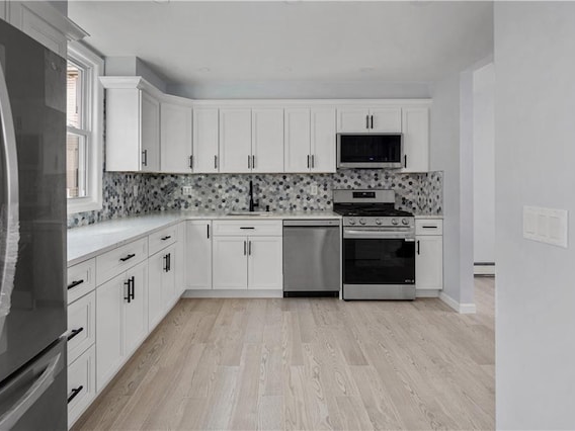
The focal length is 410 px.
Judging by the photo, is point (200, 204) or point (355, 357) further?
point (200, 204)

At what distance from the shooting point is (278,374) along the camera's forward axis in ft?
8.38

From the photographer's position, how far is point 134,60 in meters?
3.79

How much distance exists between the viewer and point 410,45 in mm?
3539

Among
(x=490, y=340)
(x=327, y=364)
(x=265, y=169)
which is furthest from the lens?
(x=265, y=169)

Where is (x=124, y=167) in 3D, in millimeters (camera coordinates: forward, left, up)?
(3811, 1544, 453)

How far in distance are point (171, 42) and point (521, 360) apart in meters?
3.35

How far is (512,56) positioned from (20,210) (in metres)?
1.81

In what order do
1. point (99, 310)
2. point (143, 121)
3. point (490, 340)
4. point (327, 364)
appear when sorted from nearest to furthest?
point (99, 310)
point (327, 364)
point (490, 340)
point (143, 121)

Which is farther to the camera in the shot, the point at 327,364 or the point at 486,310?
the point at 486,310

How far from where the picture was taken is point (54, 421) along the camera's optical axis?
138 centimetres

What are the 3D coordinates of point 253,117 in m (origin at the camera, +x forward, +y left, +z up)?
(4.61, 0.39, 1.11)

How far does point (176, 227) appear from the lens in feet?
12.9

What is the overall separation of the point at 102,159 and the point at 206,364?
2150 millimetres

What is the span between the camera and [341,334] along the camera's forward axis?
331 cm

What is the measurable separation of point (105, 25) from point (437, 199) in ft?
11.7

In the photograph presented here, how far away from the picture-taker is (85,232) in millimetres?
2840

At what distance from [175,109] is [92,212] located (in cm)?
160

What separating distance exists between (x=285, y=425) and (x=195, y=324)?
5.67 feet

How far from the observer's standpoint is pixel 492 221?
5.79 m

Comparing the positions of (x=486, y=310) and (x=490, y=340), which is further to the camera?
(x=486, y=310)

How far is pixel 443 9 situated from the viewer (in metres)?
2.85

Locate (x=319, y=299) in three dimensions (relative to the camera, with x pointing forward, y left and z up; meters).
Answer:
(4.34, -0.34, -0.90)
